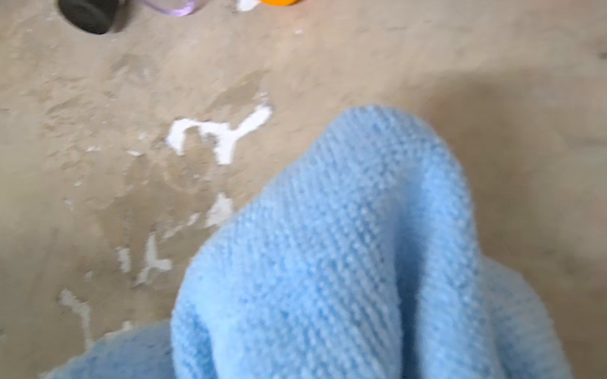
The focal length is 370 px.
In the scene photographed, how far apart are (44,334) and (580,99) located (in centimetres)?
26.4

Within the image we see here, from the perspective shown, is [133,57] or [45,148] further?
[45,148]

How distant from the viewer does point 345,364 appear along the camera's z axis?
59 mm

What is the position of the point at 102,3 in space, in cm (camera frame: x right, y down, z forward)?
(-10.8, -9.4, 21.6)

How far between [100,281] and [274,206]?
158mm

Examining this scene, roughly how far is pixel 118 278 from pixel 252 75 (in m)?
0.113

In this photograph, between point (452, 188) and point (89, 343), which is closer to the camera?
point (452, 188)

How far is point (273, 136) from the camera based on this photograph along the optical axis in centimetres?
15.5

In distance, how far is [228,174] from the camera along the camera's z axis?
0.537 feet

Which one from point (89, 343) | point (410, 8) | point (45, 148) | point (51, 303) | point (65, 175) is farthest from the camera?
point (45, 148)

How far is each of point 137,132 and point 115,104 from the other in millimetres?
30

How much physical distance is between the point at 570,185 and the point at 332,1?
0.108 metres

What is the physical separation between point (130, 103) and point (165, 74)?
0.028 metres

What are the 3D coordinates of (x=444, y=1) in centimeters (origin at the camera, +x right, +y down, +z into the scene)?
(4.8, -5.9, 12.9)

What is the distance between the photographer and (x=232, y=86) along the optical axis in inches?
6.85

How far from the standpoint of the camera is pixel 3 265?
250 millimetres

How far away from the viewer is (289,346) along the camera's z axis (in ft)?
0.202

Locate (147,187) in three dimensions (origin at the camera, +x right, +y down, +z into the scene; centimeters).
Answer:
(-7.7, 0.0, 19.0)

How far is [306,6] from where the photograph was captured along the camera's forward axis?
16.1cm

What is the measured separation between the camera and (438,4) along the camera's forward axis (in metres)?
0.130

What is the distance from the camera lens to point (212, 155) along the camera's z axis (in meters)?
0.171

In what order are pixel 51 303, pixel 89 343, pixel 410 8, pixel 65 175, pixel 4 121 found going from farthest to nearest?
pixel 4 121 → pixel 65 175 → pixel 51 303 → pixel 89 343 → pixel 410 8

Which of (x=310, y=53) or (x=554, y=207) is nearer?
(x=554, y=207)
